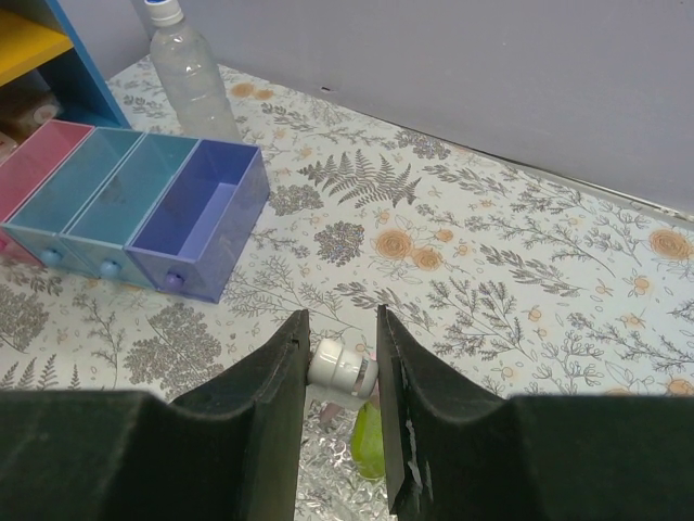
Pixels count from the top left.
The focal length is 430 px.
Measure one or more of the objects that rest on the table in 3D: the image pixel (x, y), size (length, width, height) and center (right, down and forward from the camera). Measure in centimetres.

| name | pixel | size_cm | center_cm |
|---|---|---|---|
| purple plastic drawer | [190, 245] | [18.0, 8.4, 7.6] | [-15.1, -4.5, 46.5] |

